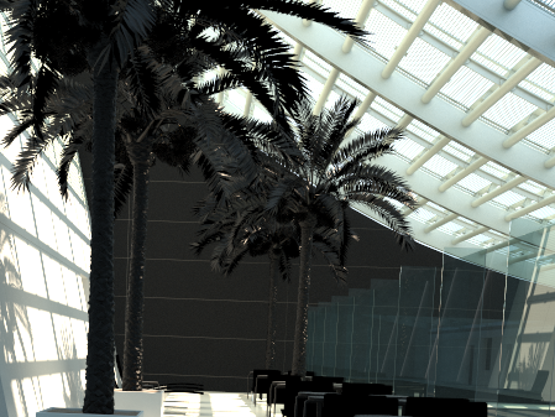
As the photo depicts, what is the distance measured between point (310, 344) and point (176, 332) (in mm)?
6639

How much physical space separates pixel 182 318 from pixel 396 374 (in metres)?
19.9

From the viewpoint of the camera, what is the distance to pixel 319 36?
23718 mm

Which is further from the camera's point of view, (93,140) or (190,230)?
(190,230)

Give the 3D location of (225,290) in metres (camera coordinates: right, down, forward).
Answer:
(-1.67, 2.59, 35.62)

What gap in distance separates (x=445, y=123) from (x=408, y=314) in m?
8.24

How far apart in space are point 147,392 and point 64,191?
3967mm

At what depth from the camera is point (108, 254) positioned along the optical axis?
10963 millimetres

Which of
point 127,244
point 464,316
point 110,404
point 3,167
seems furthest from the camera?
point 127,244

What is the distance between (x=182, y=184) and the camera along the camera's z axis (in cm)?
3592

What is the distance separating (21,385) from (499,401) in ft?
26.9

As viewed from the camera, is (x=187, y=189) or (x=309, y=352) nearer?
(x=309, y=352)

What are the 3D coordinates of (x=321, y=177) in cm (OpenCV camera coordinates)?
(95, -62, 2466)

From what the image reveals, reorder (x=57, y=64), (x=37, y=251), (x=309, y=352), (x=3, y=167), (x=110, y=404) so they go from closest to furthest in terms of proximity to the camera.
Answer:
(x=110, y=404)
(x=57, y=64)
(x=3, y=167)
(x=37, y=251)
(x=309, y=352)

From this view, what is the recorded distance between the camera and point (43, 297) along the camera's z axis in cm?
2053

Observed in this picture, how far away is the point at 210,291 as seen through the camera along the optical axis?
117ft

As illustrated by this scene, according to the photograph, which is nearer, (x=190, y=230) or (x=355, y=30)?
(x=355, y=30)

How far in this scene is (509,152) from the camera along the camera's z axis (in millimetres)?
23694

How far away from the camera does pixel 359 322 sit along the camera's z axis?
71.7ft

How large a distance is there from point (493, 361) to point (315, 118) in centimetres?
1129

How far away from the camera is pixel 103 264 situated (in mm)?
10919

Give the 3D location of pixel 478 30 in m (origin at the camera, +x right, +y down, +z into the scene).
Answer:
(3.22, -2.75, 19.15)

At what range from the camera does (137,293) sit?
1668 cm
